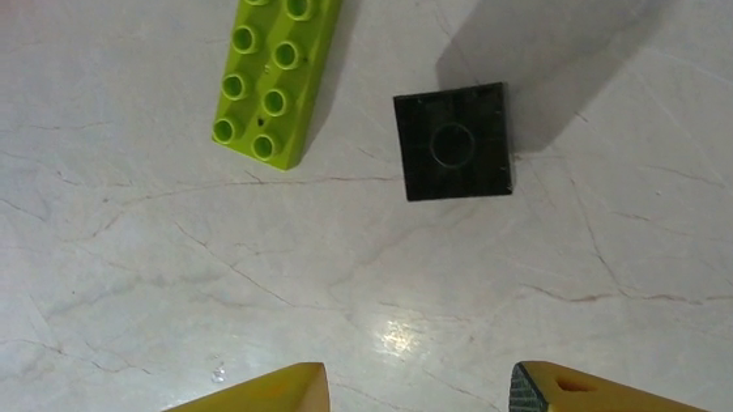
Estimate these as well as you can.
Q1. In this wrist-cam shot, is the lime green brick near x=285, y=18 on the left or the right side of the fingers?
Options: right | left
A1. left

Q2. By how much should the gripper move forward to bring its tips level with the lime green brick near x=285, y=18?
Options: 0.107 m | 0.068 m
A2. 0.107 m

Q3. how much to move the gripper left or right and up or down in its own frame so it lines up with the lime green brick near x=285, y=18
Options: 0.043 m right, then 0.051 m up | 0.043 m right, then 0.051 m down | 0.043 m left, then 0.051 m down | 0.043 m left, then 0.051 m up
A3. 0.043 m left, then 0.051 m up

